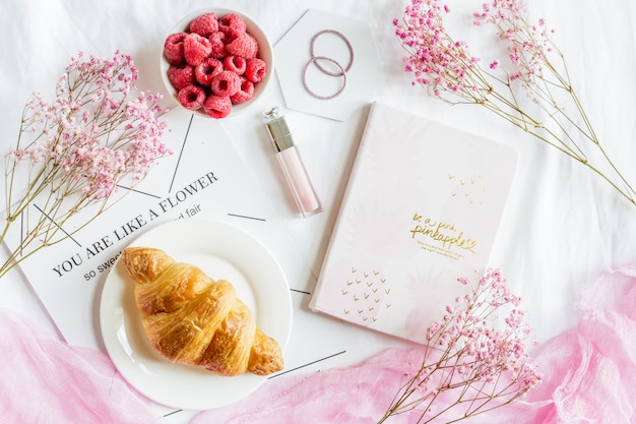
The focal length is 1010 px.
> The lip gloss tube: how wide in cm?
2.1 cm
> How wide is the white ceramic bowl located at 261,55 from the gripper's point of view in cm?
10.3 cm
> how wide the pink notebook is in cm?
15.5 cm
> Please report the distance between the lens and the white ceramic bowl located at 261,55. [cm]
92.9 cm
